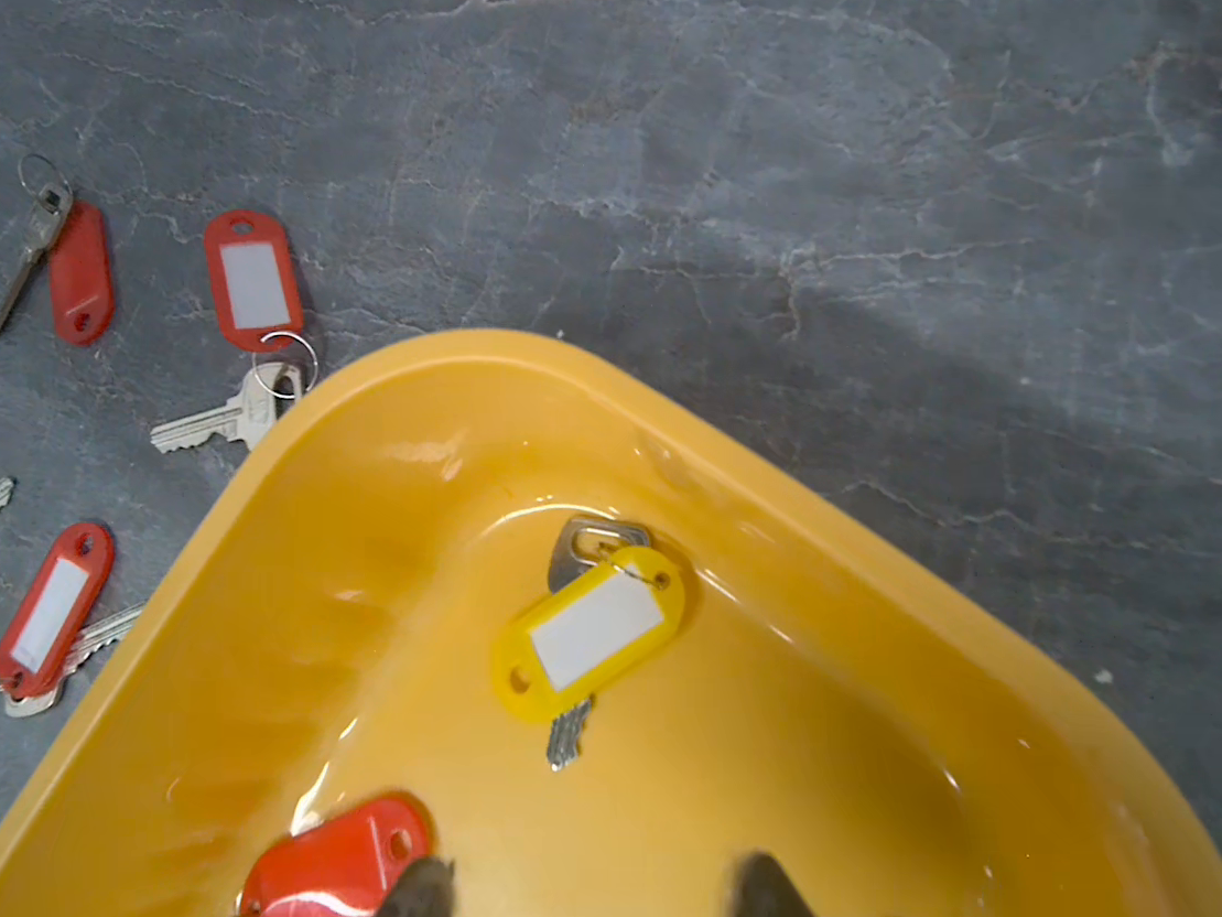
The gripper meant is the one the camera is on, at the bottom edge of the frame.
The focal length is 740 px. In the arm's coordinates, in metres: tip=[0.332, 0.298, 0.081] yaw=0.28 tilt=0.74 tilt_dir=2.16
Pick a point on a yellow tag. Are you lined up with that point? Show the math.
Yellow tag: pixel (588, 637)
Going straight down, the gripper lands at: (682, 783)
Error right in the picture ≈ -0.020 m
Error up in the picture ≈ 0.029 m
Picture right, in the arm's axes = (cos(yaw), sin(yaw)) = (cos(0.28), sin(0.28)) = (0.961, 0.276)
Picture up, in the arm's axes = (-sin(yaw), cos(yaw)) = (-0.276, 0.961)
Move = error right × picture right + error up × picture up = -0.020 × (0.961, 0.276) + 0.029 × (-0.276, 0.961) = (-0.027, 0.022) m
New position = tip + move = (0.332, 0.298) + (-0.027, 0.022) = (0.305, 0.320) m
Length of the move = √((-0.027)² + 0.022²) = 0.035 m
Lined up (within 0.02 m)? 0.035 ≥ 0.02, so no
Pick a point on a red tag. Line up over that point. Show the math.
Red tag: pixel (345, 876)
Going straight down, the gripper lands at: (682, 783)
Error right in the picture ≈ -0.078 m
Error up in the picture ≈ -0.021 m
Picture right, in the arm's axes = (cos(yaw), sin(yaw)) = (cos(0.28), sin(0.28)) = (0.961, 0.276)
Picture up, in the arm's axes = (-sin(yaw), cos(yaw)) = (-0.276, 0.961)
Move = error right × picture right + error up × picture up = -0.078 × (0.961, 0.276) + (-0.021) × (-0.276, 0.961) = (-0.069, -0.042) m
New position = tip + move = (0.332, 0.298) + (-0.069, -0.042) = (0.263, 0.256) m
Length of the move = √((-0.069)² + (-0.042)²) = 0.081 m
Lined up before the move (within 0.02 m)? 0.081 ≥ 0.02, so no
